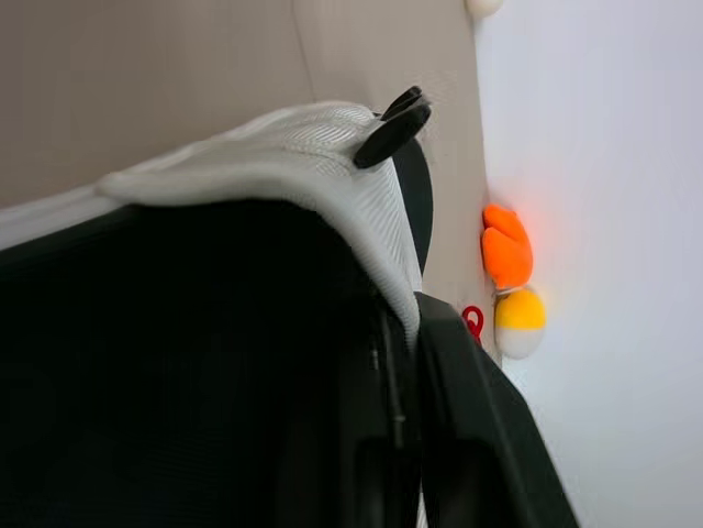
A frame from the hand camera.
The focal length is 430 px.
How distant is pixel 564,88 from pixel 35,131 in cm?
51.1 cm
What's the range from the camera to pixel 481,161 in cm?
50.3 cm
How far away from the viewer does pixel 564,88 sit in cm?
46.3 cm
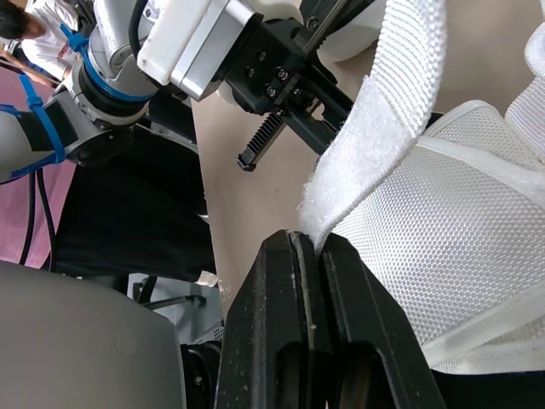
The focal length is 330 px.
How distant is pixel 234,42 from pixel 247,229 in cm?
15.3 cm
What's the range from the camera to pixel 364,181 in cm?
6.6 cm
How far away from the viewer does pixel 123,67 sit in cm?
24.1 cm
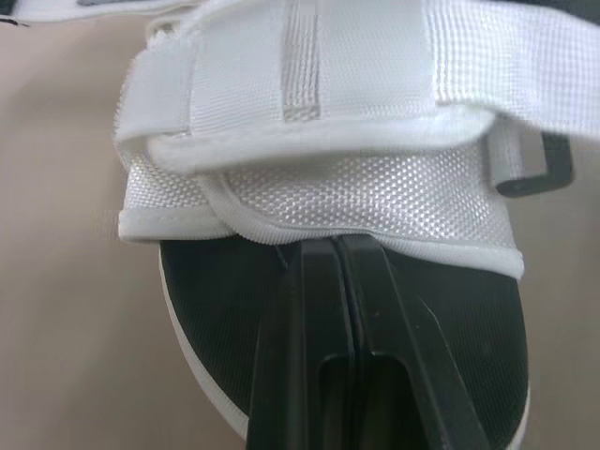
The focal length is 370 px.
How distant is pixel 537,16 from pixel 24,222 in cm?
15.6 cm
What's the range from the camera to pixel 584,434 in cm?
9.1 cm
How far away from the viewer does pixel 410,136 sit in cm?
7.5 cm
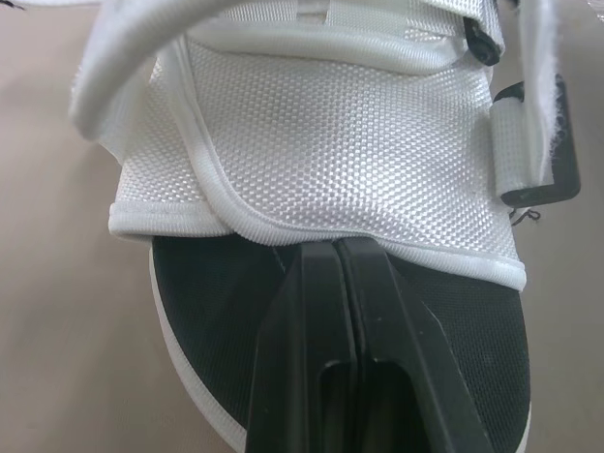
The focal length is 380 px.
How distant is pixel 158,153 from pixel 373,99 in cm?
5.8 cm
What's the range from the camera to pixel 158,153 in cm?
9.8 cm
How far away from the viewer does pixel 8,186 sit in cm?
12.6 cm
